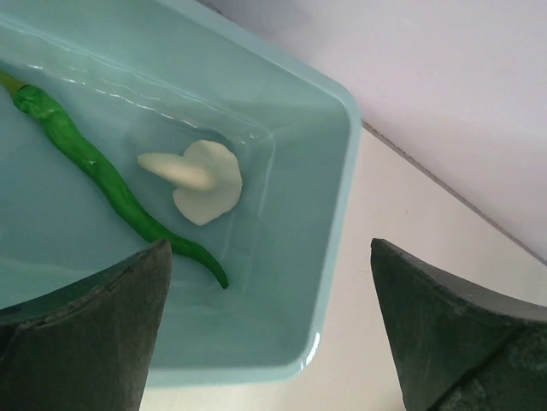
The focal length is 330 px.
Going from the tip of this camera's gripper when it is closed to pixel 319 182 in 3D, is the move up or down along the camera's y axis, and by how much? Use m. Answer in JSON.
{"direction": "up", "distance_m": 0.037}

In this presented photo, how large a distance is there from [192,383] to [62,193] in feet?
0.624

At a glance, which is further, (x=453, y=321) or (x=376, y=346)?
(x=376, y=346)

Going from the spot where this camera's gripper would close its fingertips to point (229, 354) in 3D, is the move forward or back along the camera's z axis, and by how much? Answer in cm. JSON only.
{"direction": "forward", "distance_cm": 7.6}

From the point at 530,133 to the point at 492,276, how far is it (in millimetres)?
383

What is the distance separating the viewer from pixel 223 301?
1.052 ft

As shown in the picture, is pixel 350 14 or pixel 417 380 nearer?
pixel 417 380

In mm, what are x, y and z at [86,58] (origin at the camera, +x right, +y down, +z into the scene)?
(-143, -111, 248)

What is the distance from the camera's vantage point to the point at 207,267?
13.01 inches

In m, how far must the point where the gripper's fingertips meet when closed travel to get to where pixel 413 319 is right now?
0.066

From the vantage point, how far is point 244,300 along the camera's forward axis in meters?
0.315

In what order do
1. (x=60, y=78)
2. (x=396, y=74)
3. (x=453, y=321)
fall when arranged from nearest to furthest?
(x=453, y=321) → (x=60, y=78) → (x=396, y=74)

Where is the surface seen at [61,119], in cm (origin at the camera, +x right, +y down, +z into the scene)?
(-16.8, -6.8, 25.8)

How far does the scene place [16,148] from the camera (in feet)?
0.848

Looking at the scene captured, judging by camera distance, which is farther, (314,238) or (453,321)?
(314,238)

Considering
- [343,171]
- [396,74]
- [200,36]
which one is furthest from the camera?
[396,74]

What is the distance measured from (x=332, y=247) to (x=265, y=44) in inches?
5.68

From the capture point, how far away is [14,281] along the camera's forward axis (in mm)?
258

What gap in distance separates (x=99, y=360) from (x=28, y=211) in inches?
9.27

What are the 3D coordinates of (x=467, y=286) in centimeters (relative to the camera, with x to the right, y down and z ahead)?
(5.3, 2.2, 9.1)

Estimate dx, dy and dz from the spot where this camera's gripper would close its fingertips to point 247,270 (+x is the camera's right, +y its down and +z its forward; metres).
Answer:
(-0.026, 0.044, 0.175)

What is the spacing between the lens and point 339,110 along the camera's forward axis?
0.248 m

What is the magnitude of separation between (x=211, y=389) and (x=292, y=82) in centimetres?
31.6

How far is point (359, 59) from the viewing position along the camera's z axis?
0.339 m

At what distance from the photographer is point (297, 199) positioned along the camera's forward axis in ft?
0.925

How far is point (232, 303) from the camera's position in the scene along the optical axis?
318 mm

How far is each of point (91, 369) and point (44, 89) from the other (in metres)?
0.268
